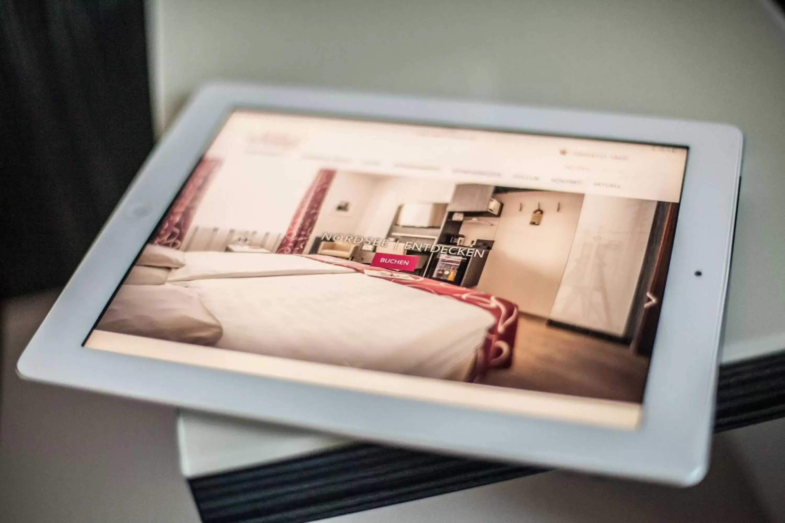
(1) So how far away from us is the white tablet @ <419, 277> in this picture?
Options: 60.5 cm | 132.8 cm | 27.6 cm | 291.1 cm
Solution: 27.6 cm
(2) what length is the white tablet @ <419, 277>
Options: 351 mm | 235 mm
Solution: 235 mm
